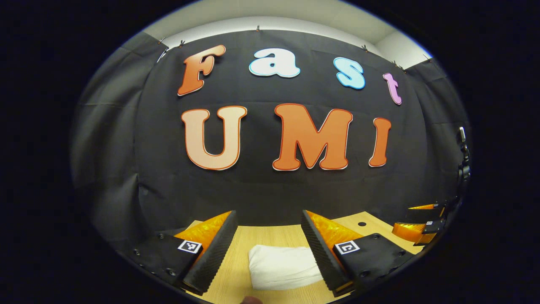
1. How far away does the spot at (263, 163) sit from the point where this was shot (centimetres)? Leave out the unit.
51.1
2. What's the camera depth reading for the wooden table near (270, 234) (centimetres)? Leave out the unit.
55.4
3. What's the z-distance of the spot at (287, 78) from the camera (centimetres)? Leave out the unit.
44.1
4. Is the spot at (223, 238) in front of the spot at (183, 146), as seen from the camera? Yes or no?
yes
5. 100cm — is the spot at (190, 221) closer than that to the camera? Yes or no?
yes
